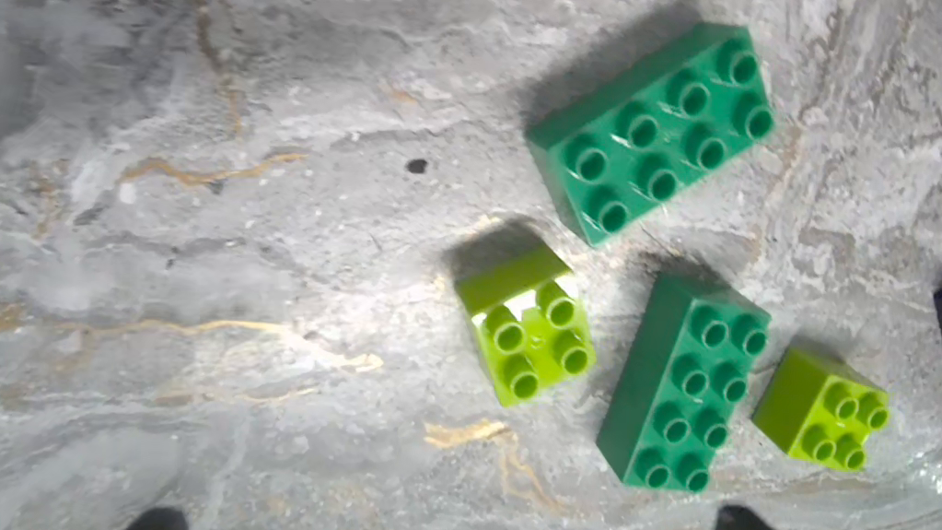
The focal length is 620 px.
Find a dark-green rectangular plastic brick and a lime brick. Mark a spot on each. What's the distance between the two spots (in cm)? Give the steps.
Dark-green rectangular plastic brick: at (627, 146), depth ≈ 16.1 cm
Lime brick: at (824, 411), depth ≈ 21.1 cm
Difference in the image plane ≈ 11.4 cm
Depth difference = 21.1 - 16.1 = 5.0 cm
Straight-line distance = √(difference in the image plane² + depth difference²) = √(11.4² + 5.0²) = 12.4 cm
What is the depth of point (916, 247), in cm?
22.6
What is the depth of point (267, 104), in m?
0.155
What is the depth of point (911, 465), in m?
0.261
